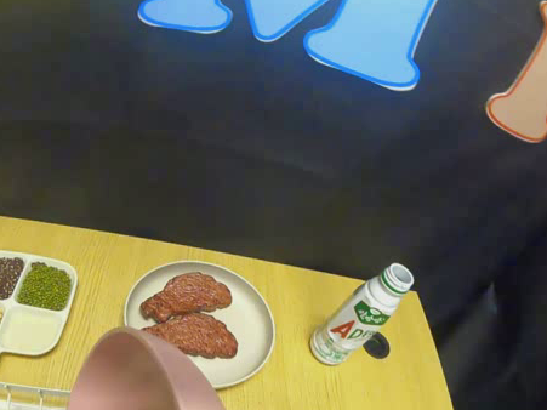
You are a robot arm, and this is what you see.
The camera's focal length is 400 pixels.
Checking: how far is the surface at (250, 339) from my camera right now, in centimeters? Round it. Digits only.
50
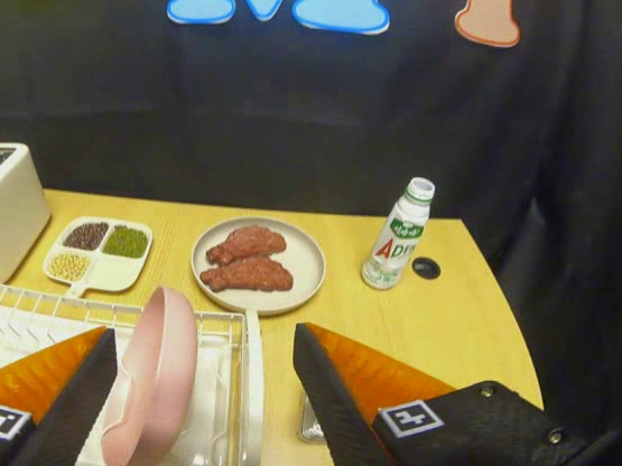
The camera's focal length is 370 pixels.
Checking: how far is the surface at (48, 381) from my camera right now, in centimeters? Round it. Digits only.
9
